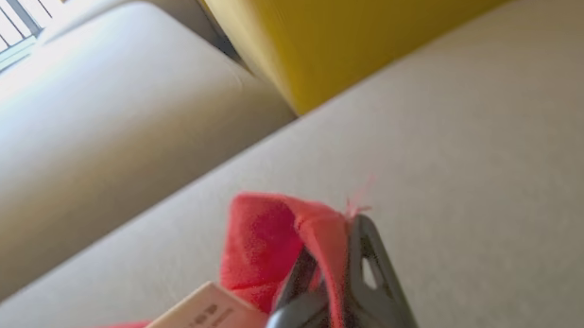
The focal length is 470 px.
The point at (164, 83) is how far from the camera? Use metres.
approx. 0.645 metres
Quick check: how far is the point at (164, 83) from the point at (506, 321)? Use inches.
approx. 22.2 inches
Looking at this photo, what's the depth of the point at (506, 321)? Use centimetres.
approx. 16.4 centimetres
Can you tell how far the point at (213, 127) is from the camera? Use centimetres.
approx. 55.0 centimetres
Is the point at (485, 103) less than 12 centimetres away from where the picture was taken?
nope
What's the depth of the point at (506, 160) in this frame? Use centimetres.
approx. 22.4 centimetres
